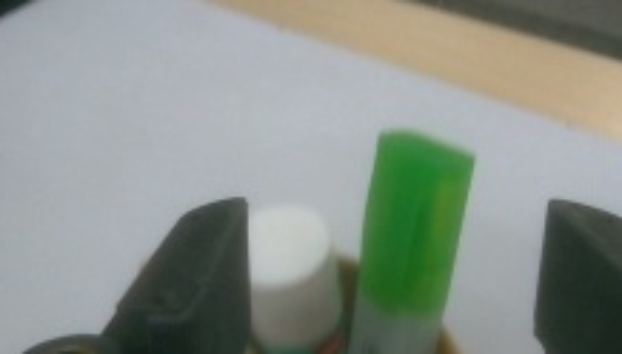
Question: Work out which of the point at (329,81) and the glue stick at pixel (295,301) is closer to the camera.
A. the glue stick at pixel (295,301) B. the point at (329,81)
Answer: A.

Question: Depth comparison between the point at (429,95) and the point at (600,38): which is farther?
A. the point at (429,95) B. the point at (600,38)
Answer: B.

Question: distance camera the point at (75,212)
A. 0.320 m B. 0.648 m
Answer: A.

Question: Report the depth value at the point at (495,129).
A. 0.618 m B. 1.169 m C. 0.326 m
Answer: C.

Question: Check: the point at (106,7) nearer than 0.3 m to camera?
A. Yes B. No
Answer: B.

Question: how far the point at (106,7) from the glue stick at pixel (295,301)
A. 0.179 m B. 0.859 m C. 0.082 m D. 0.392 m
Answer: D.

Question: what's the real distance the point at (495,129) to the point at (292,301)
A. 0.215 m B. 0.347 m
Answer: A.

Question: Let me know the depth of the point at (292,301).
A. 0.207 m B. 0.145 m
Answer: B.

